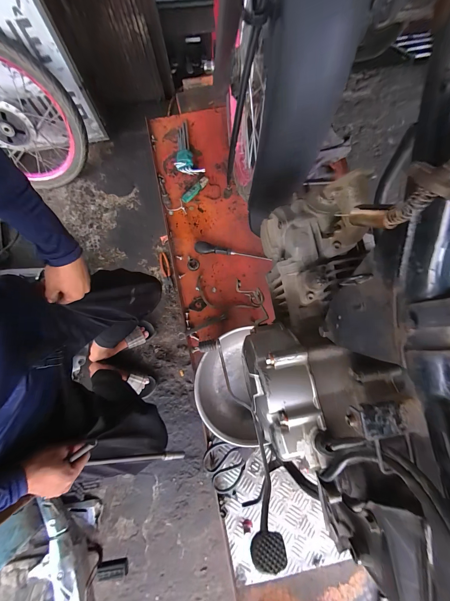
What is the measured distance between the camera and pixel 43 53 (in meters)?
0.828

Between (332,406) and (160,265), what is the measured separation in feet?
3.287

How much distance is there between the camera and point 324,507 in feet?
1.263

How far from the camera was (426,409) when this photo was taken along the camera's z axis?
0.180 m

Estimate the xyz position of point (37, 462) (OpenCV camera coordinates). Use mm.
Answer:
(-327, 282, 410)

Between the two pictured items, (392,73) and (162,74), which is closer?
(162,74)

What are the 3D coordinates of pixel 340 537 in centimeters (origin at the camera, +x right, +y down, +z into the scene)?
(17.0, 34.8, 34.6)

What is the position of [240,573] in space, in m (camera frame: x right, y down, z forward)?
(0.034, 0.614, 0.530)

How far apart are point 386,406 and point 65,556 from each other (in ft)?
3.838

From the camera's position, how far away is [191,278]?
26.59 inches

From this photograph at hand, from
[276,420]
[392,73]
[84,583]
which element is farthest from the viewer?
[392,73]

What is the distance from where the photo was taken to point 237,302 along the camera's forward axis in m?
0.652

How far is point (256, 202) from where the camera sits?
1.476 feet

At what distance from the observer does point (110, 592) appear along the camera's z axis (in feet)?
2.871

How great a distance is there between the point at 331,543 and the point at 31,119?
165.7 cm

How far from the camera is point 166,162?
2.449 feet

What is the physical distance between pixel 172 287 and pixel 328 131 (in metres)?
0.882

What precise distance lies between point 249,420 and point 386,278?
1.614 feet

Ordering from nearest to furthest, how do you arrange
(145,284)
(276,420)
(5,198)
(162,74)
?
(276,420)
(5,198)
(145,284)
(162,74)

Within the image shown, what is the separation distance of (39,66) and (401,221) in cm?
124.5

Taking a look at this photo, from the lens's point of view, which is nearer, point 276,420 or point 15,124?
point 276,420

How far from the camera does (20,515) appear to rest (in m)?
0.807

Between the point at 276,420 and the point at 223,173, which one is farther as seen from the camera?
the point at 223,173
